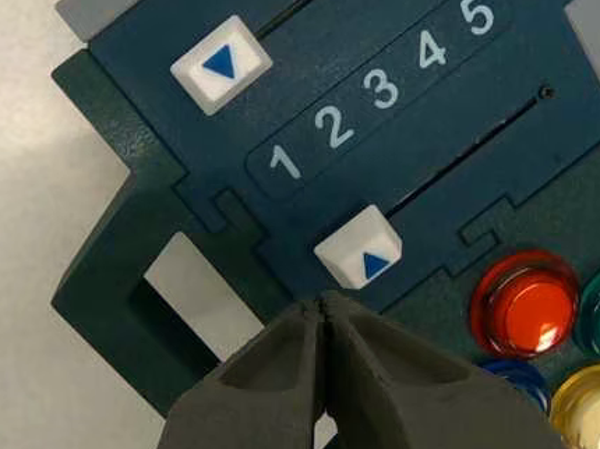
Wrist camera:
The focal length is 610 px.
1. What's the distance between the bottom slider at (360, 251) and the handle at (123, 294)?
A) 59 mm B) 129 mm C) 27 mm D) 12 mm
A
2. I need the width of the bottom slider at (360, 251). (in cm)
1.9 cm.
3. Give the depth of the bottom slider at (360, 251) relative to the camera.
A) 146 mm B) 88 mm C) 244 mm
A
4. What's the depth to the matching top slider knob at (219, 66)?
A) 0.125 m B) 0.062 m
A
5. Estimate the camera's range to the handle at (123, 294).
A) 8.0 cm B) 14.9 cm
B
